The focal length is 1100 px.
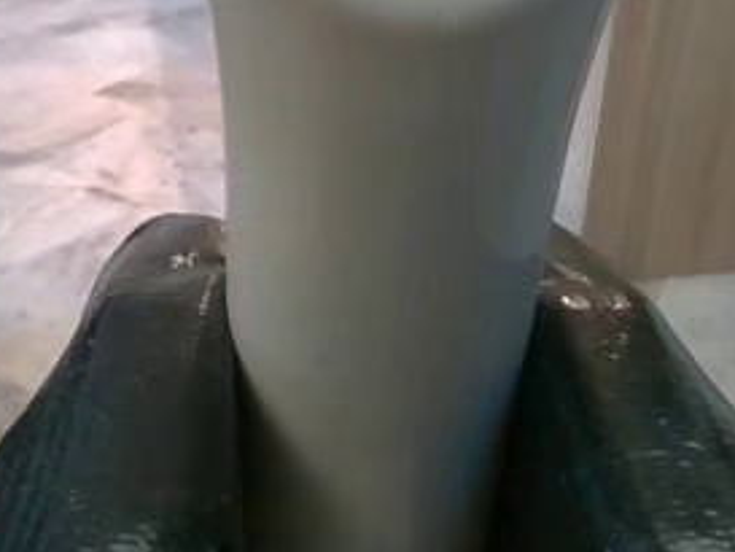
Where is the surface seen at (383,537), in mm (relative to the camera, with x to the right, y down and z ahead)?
(1, 18, 76)

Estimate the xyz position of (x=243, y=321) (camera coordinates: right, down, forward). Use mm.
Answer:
(-8, 3, 70)

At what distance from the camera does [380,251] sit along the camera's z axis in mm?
63

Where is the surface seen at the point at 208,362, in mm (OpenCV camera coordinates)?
(-10, 5, 69)

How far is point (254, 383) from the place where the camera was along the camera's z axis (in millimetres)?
72

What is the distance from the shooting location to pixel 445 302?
65 mm

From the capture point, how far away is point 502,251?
0.218 feet

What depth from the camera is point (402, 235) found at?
0.205 ft

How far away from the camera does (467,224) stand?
0.208 feet

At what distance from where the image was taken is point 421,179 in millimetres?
61

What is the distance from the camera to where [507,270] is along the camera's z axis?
0.222 ft

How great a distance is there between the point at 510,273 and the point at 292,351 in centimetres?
1.4

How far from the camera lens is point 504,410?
0.07 m
